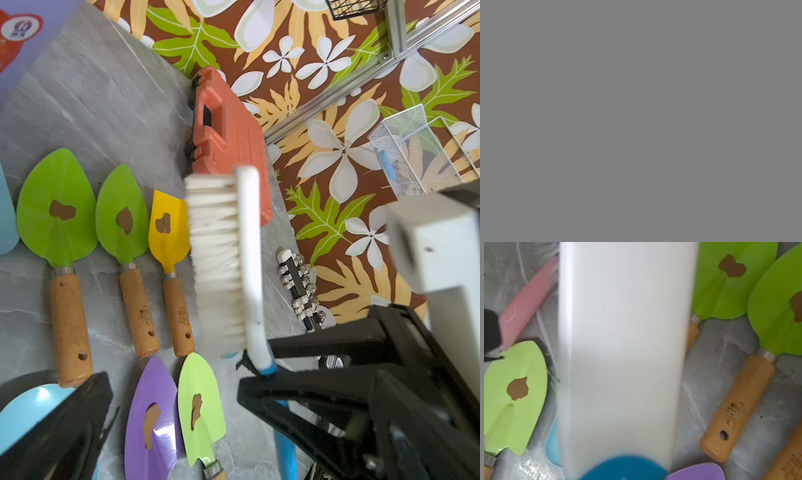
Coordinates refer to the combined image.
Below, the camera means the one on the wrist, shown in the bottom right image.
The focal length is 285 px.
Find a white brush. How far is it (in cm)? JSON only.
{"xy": [631, 279], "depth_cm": 6.4}
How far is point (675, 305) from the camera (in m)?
0.07
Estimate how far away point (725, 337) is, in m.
0.25
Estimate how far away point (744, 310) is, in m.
0.24
